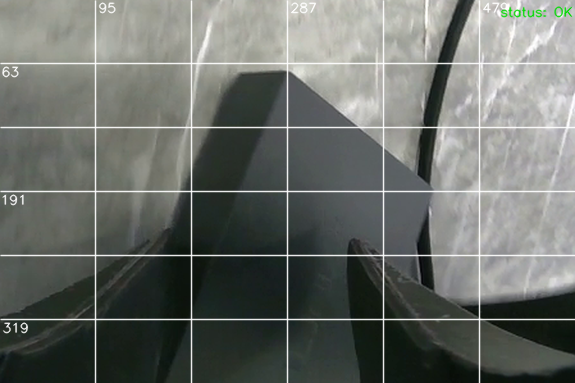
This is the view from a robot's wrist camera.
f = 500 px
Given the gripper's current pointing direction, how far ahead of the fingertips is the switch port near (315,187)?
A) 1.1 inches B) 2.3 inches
A
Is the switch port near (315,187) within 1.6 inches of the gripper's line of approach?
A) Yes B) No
A
